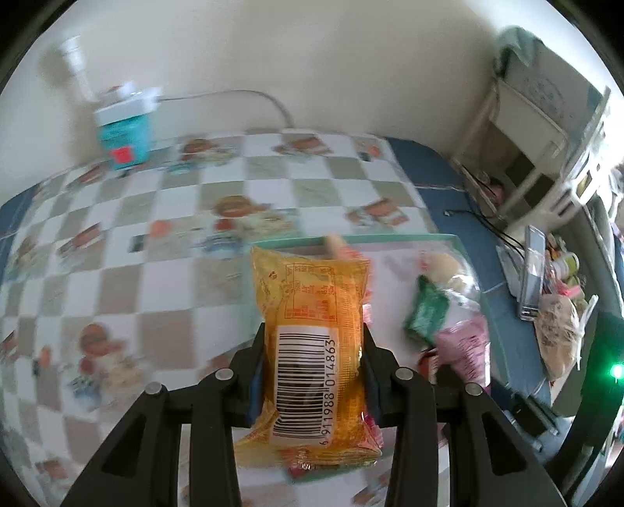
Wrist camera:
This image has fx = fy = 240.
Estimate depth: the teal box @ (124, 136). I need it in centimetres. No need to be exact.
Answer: The camera is 25 centimetres from the teal box @ (124, 136).
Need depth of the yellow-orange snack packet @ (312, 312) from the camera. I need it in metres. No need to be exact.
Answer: It's about 0.09 metres away.
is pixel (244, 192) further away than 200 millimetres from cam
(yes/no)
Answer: yes
